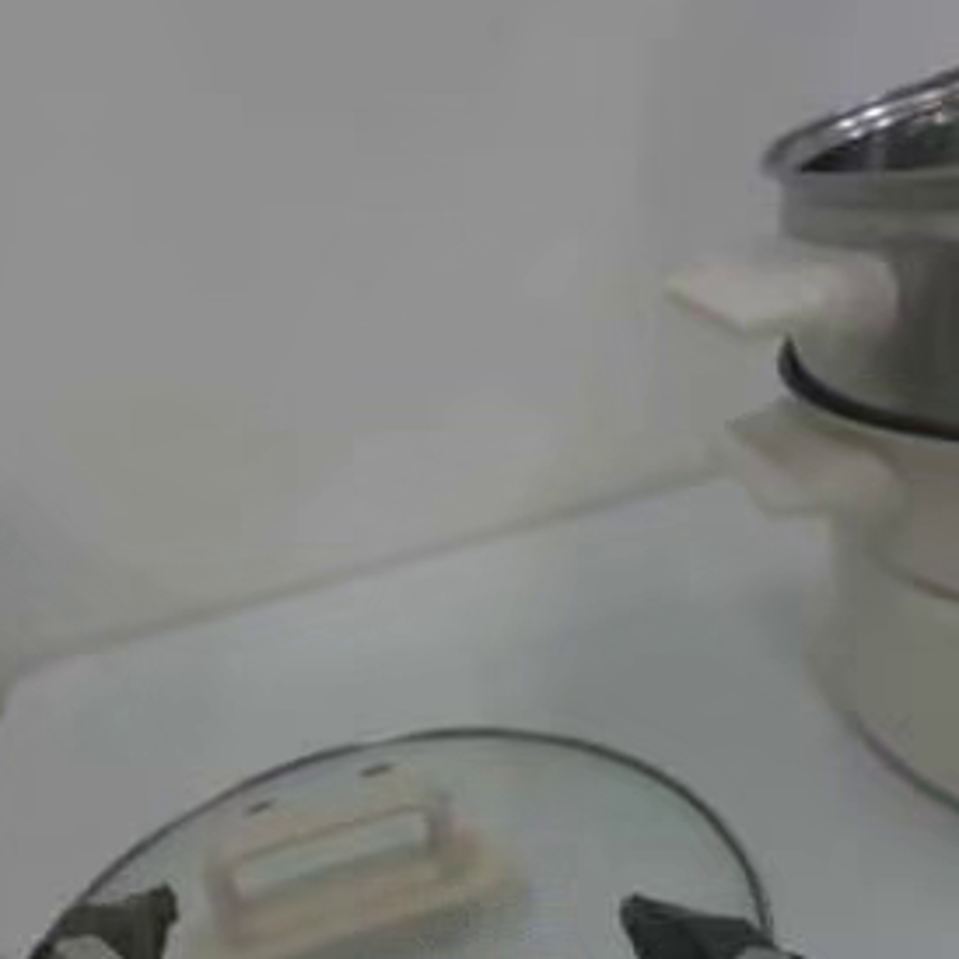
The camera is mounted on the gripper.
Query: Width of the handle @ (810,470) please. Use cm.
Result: 3.3cm
